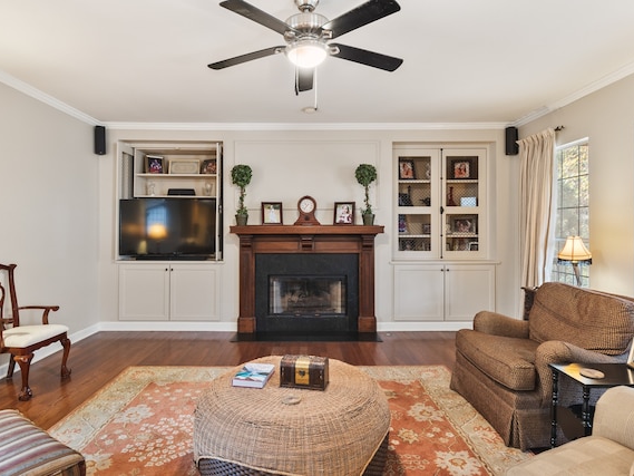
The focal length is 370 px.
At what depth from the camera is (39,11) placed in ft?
7.51

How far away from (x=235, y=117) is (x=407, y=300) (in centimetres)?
310

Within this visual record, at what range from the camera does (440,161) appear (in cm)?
487

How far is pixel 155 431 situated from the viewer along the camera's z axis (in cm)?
231

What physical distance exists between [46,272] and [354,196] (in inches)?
137

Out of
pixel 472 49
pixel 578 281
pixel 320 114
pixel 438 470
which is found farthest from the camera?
pixel 320 114

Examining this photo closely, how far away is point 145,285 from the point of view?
15.4 ft

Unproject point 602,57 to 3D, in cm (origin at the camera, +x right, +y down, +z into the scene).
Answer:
(223, -141, 290)

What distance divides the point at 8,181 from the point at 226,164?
217 cm

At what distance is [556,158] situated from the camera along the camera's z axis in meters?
3.97

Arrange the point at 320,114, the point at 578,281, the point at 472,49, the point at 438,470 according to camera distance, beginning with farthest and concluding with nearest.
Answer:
the point at 320,114 > the point at 578,281 > the point at 472,49 > the point at 438,470

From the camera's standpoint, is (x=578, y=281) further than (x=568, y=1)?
Yes

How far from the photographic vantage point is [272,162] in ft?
15.4

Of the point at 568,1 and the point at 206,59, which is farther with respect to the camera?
the point at 206,59

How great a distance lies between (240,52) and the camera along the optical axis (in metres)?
2.84

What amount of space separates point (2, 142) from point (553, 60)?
4668 millimetres

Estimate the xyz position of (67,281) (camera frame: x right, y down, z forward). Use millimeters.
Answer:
(-2764, 481, 4081)

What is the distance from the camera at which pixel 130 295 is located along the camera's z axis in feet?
15.4

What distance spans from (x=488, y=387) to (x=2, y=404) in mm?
3438

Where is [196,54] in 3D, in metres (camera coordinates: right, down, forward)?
(-0.93, -1.41, 2.84)

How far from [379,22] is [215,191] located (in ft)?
10.6

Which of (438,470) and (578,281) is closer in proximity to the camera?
(438,470)

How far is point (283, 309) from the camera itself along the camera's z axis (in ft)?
15.5
